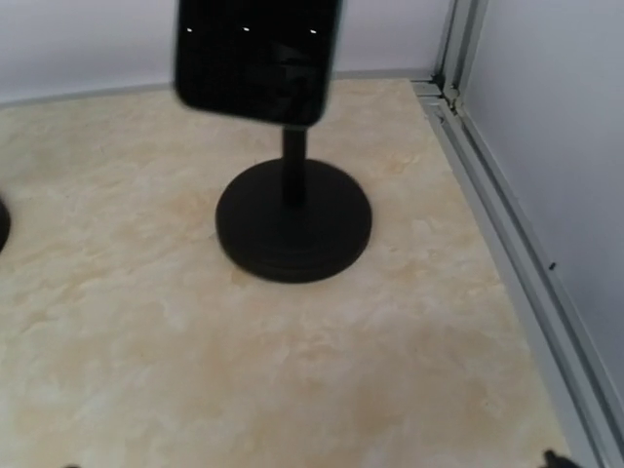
<question>Tell me the distance between the camera and point (576, 258). I need it in centimeters.</question>
<answer>35.9 cm</answer>
<question>Is distance camera to point (92, 321) smaller than 50 cm? Answer yes or no.</question>
<answer>Yes</answer>
<question>How far back from the lens is point (461, 193)? I need it in centimeters.</question>
<answer>38.9 cm</answer>
<question>Point (421, 124) — depth? I need it in centimeters.</question>
<answer>45.1 cm</answer>
<question>Depth reading at point (550, 310)? I need it in centimeters.</question>
<answer>33.6 cm</answer>
<question>Which one is more in the foreground, point (447, 238) or point (495, 130)?</question>
<answer>Point (447, 238)</answer>
